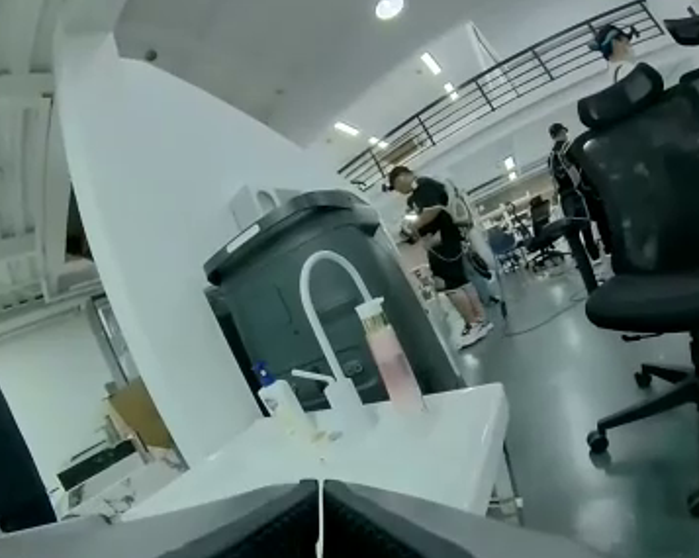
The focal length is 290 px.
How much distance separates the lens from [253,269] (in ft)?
2.861

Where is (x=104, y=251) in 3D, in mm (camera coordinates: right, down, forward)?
(-721, -112, 725)

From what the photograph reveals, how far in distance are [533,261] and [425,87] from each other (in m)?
3.816

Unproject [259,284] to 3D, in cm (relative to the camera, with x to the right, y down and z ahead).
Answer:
(-27.1, 1.3, 87.1)

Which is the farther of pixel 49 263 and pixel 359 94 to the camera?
pixel 359 94

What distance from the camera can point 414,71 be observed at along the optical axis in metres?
5.318

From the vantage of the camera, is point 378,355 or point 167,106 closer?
point 378,355

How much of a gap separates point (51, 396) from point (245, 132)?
339.8cm

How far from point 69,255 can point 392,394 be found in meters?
3.415

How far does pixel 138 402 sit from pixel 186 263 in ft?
3.559

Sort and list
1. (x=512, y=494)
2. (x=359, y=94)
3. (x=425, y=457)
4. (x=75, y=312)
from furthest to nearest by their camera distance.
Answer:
(x=359, y=94), (x=75, y=312), (x=512, y=494), (x=425, y=457)

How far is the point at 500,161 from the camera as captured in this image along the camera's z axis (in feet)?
16.132

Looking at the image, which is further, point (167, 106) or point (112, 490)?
point (167, 106)

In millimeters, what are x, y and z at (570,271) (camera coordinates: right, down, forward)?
(2670, -186, 3216)

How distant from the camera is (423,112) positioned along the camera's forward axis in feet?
17.809

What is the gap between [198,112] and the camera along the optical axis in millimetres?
2400

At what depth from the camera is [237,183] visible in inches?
94.57

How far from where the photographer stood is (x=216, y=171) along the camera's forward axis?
2.255 m

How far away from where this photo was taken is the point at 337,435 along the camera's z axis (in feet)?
1.812

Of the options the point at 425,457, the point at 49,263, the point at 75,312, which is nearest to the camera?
the point at 425,457

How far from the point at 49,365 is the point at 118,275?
2.952 metres

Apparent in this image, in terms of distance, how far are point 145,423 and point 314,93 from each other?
6.305m

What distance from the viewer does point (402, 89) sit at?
552.6cm
